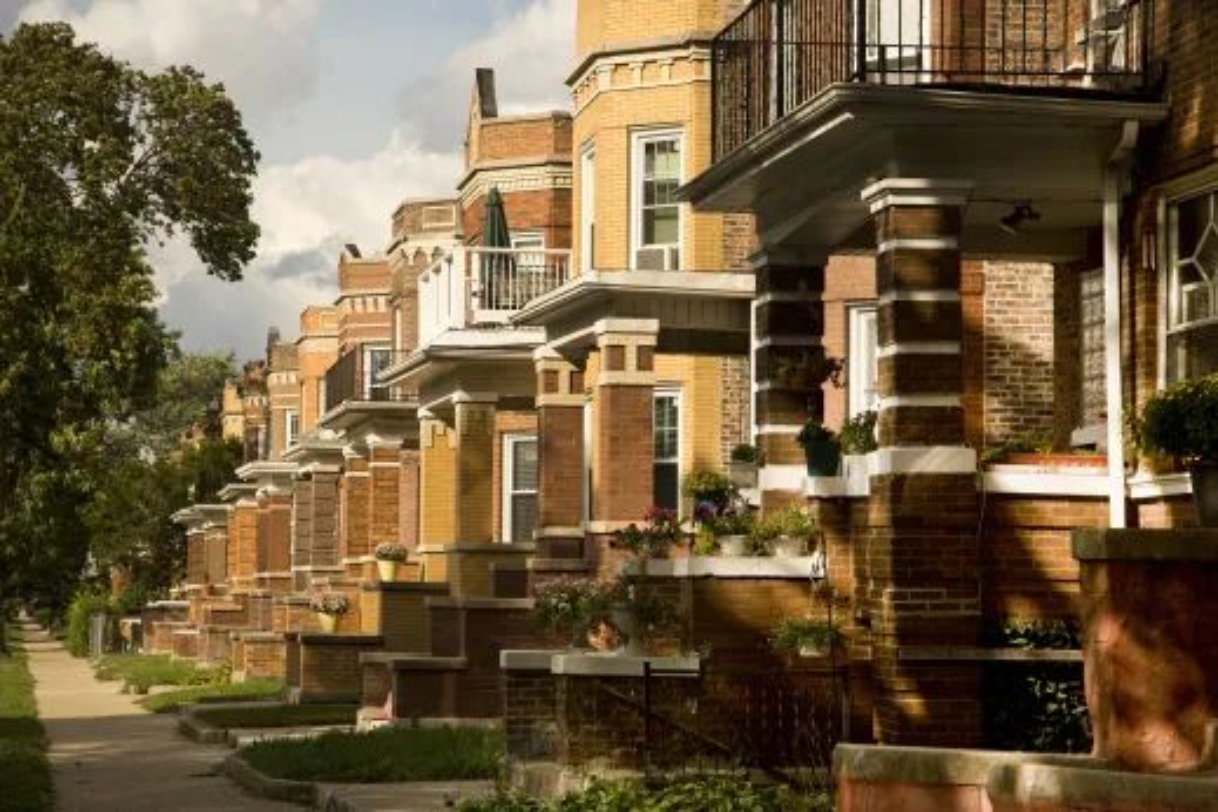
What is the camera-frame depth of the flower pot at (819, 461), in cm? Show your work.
Opposite edges: (805, 458), (841, 458)
Physical span across the line of sight ≈ 27.6 cm
Span in pixels = 841 − 805 = 36 px
Focal length ≈ 2480 px
Depth = focal length × physical span / span in pixels = 2480 × 27.6 / 36 = 1901.3 cm
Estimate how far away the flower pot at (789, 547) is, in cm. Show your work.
Opposite edges: (772, 545), (807, 545)
Physical span across the line of sight ≈ 26.3 cm
Span in pixels = 807 − 772 = 35 px
Depth = focal length × physical span / span in pixels = 2480 × 26.3 / 35 = 1863.5 cm
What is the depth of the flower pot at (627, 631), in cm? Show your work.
Opposite edges: (622, 608), (635, 656)
Physical span across the line of sight ≈ 38.6 cm
Span in pixels = √((635 − 622)² + (656 − 608)²) = 50 px
Depth = focal length × physical span / span in pixels = 2480 × 38.6 / 50 = 1914.6 cm
